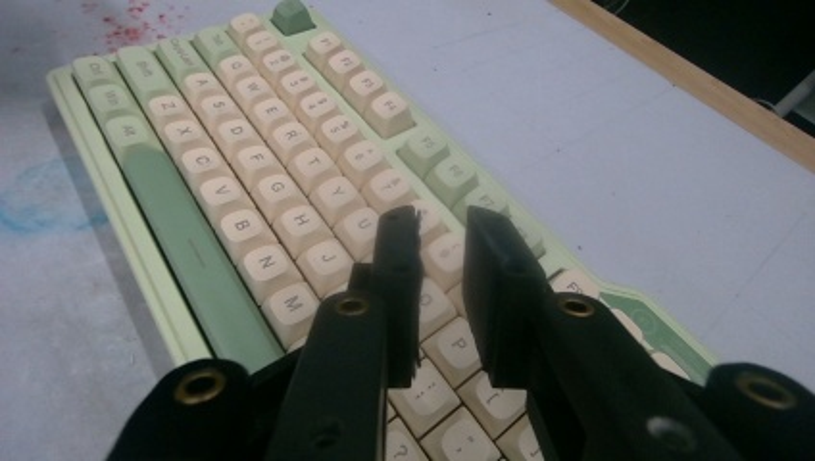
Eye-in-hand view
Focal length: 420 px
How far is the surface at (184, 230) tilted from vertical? Approximately 88 degrees.
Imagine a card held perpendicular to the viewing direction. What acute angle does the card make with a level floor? Approximately 37 degrees.
